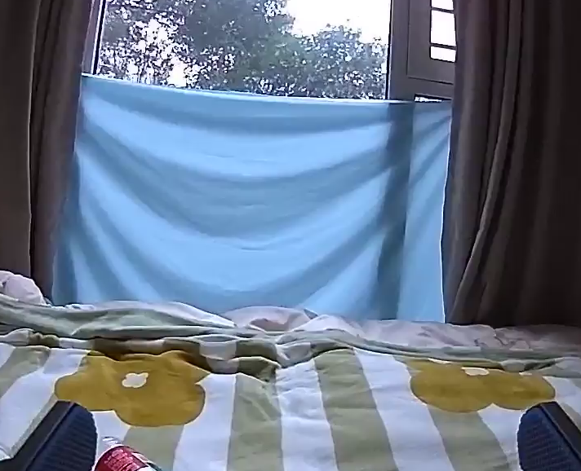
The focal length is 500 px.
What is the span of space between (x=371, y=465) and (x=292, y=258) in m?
0.821

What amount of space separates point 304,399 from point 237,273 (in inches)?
25.55

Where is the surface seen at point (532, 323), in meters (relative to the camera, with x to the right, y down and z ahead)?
(0.645, 0.228, 1.218)

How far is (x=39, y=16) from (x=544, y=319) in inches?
60.13

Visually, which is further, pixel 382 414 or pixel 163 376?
pixel 163 376

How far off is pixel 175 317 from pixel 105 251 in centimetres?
50.5

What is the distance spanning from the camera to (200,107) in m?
1.307

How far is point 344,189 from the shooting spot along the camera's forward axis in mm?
1351

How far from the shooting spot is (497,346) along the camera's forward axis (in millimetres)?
1039

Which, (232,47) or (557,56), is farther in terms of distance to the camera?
(232,47)

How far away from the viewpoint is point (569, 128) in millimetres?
1171

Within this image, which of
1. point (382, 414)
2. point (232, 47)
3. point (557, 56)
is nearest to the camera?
point (382, 414)

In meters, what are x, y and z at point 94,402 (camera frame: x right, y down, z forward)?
(-0.290, 0.242, 0.669)

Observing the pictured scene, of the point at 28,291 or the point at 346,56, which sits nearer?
the point at 28,291

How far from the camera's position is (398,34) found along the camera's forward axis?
1.326m

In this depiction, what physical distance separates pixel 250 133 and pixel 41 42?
1.985 feet

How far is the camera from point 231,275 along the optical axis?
1343mm

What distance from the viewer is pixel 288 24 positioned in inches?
52.24

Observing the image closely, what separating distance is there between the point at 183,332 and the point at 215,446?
0.299 metres

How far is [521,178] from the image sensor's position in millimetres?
1169

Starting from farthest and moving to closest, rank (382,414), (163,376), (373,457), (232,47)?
(232,47) → (163,376) → (382,414) → (373,457)

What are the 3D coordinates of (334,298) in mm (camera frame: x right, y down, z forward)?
(122, 173, 1373)

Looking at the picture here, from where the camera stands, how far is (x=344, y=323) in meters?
1.059
